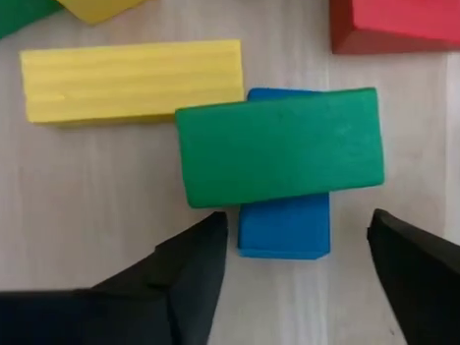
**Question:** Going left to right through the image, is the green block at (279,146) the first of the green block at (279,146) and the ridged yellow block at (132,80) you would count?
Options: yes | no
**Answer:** no

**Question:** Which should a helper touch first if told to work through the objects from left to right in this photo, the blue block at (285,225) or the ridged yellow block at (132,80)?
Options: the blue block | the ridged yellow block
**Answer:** the ridged yellow block

